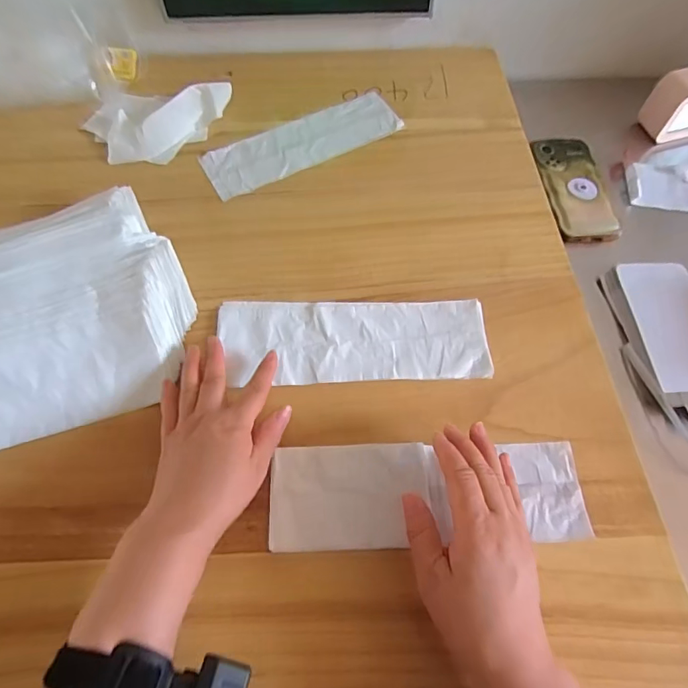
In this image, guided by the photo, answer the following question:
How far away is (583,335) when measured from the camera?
0.461 meters

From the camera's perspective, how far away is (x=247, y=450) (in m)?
0.359

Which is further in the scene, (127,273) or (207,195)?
(207,195)

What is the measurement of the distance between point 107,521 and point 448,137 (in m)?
0.548

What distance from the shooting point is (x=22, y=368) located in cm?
41.1

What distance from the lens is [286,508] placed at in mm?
383

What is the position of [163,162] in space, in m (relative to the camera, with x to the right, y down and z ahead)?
(-0.210, -0.211, 0.560)

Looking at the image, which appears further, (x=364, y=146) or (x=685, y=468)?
(x=364, y=146)

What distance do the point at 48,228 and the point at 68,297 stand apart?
0.300 ft

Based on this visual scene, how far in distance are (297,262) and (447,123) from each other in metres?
0.285

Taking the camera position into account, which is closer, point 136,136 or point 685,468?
point 685,468

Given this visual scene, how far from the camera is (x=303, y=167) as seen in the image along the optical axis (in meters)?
0.558

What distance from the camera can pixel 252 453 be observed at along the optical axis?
36.2 cm

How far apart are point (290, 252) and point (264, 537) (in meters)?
0.280

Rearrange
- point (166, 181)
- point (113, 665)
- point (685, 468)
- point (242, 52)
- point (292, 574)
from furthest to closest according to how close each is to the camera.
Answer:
point (242, 52)
point (166, 181)
point (685, 468)
point (292, 574)
point (113, 665)

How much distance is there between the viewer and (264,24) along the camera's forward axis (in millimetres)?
650

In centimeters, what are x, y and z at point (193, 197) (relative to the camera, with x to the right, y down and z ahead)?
(-16.7, -16.2, 53.3)

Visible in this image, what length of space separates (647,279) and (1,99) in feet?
2.498

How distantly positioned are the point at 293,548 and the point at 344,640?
0.237 feet

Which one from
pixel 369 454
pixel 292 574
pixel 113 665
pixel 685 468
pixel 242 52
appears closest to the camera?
pixel 113 665

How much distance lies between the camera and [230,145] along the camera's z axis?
0.568 m

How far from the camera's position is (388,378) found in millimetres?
438

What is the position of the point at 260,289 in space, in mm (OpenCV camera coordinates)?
(-85, -55, 488)
